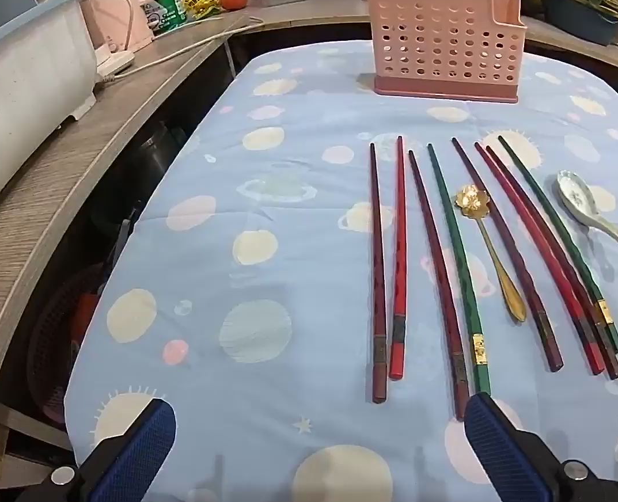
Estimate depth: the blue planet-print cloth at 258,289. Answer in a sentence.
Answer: Looking through the camera, the blue planet-print cloth at 258,289 is about 0.241 metres away.
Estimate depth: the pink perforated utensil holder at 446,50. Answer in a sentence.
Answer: Looking through the camera, the pink perforated utensil holder at 446,50 is about 0.338 metres away.
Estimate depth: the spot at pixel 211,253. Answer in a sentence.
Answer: Looking through the camera, the spot at pixel 211,253 is about 0.271 metres away.
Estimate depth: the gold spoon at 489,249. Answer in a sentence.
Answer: Looking through the camera, the gold spoon at 489,249 is about 0.233 metres away.
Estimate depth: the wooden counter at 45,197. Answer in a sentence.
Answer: Looking through the camera, the wooden counter at 45,197 is about 0.264 metres away.
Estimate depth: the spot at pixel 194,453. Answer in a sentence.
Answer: Looking through the camera, the spot at pixel 194,453 is about 0.173 metres away.
